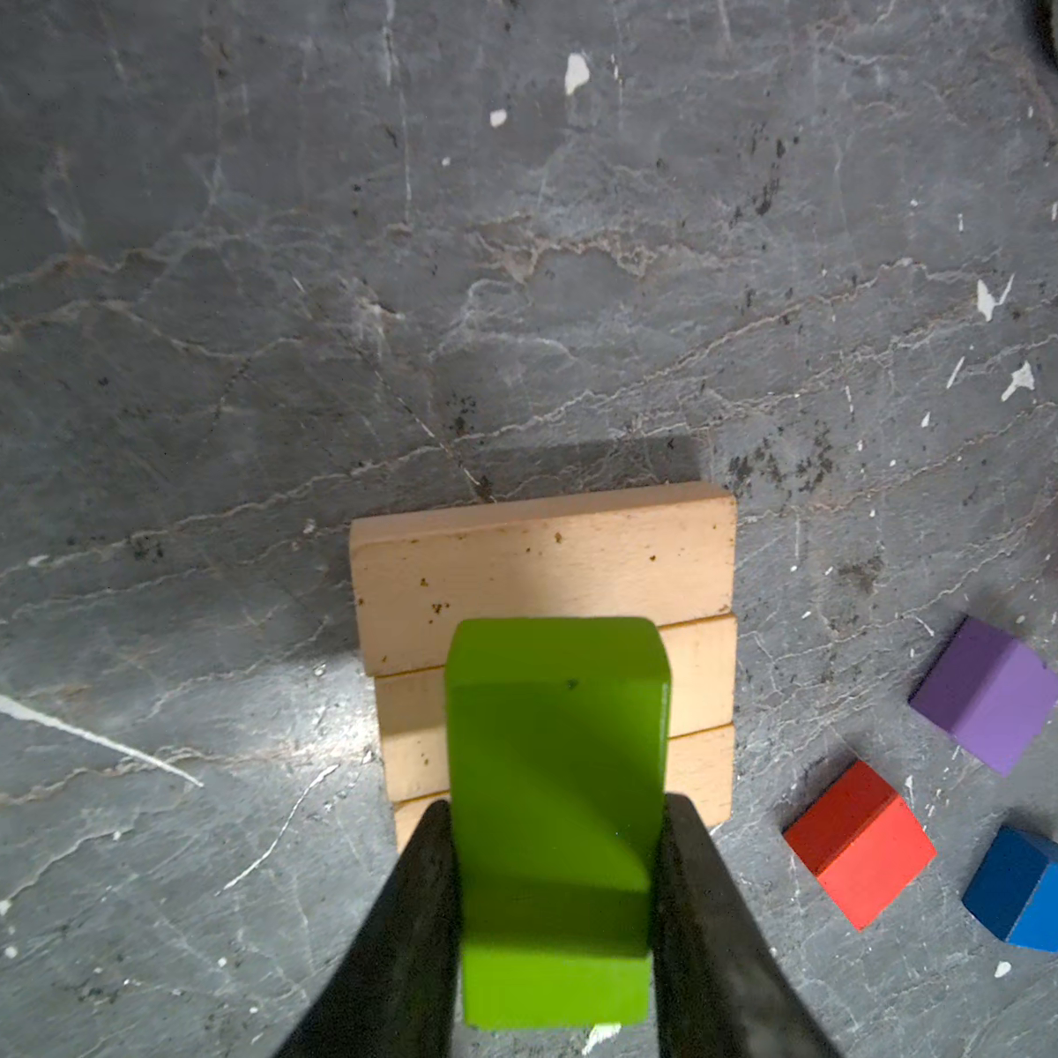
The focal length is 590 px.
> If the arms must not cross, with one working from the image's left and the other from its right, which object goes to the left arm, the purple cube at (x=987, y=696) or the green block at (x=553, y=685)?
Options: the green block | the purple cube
the green block
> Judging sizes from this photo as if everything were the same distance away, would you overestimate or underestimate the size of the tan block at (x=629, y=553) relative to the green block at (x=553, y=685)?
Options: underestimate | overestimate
underestimate
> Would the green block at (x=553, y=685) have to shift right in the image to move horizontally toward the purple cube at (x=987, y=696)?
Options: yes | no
yes
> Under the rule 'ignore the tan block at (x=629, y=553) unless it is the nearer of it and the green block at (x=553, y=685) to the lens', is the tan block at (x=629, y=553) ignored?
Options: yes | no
yes
